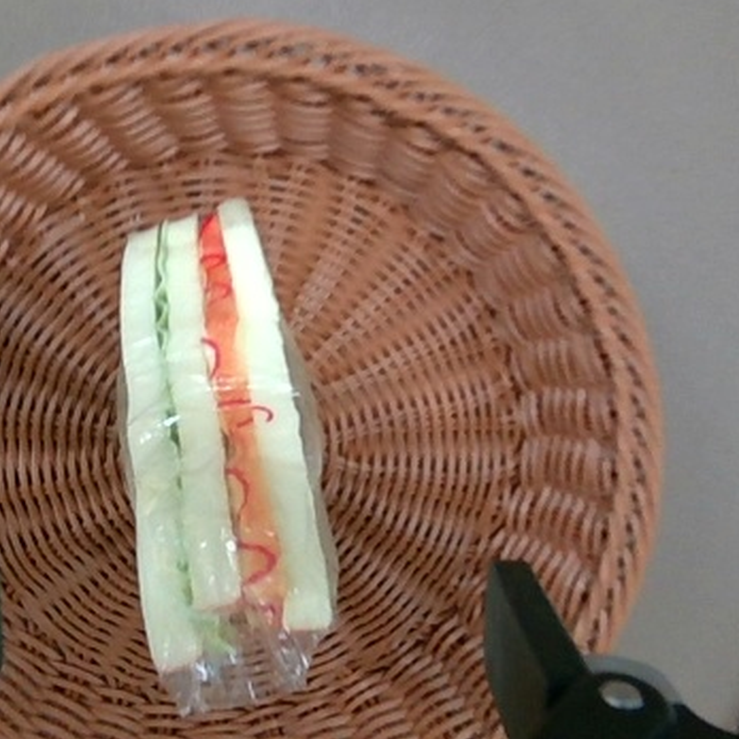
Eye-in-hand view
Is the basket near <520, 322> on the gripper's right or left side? right
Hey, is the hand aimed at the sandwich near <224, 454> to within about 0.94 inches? Yes.
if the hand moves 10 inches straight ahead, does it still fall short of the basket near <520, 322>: No.
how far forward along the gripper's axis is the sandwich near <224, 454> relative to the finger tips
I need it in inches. 2.1
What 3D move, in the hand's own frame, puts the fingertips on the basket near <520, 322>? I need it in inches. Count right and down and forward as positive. [3.6, -0.9, 5.9]
